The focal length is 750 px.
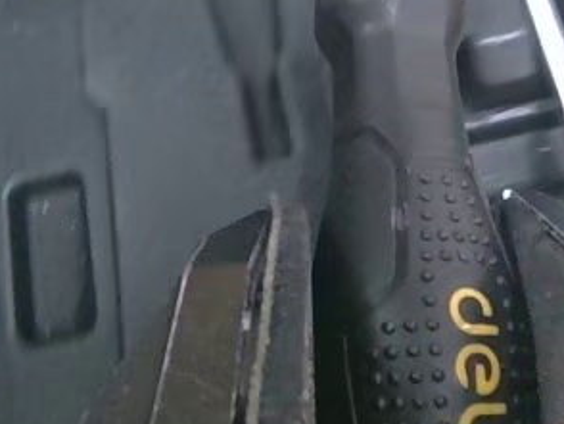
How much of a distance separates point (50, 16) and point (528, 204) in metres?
0.103

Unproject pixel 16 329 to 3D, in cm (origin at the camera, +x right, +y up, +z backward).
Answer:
(-4.4, -1.9, -13.2)

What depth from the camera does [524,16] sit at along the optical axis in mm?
126

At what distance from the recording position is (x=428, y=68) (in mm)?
89

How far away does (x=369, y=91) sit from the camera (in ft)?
0.292

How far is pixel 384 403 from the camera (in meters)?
0.076

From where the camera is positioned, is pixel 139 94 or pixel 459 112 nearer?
pixel 459 112

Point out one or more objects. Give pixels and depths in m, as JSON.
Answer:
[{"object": "screwdriver", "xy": [399, 119], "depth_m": 0.086}]

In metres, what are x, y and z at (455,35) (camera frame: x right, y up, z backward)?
(0.022, 0.023, -0.094)

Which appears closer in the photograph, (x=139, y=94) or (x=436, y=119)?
(x=436, y=119)

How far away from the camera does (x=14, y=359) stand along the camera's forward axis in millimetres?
129

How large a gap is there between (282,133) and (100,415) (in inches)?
2.82

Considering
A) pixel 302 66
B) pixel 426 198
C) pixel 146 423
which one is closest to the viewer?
pixel 146 423

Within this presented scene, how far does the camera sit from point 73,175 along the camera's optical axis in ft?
0.451

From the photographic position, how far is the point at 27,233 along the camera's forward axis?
13.7 centimetres

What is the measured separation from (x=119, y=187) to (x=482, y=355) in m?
0.071

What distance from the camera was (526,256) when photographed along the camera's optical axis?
82 mm
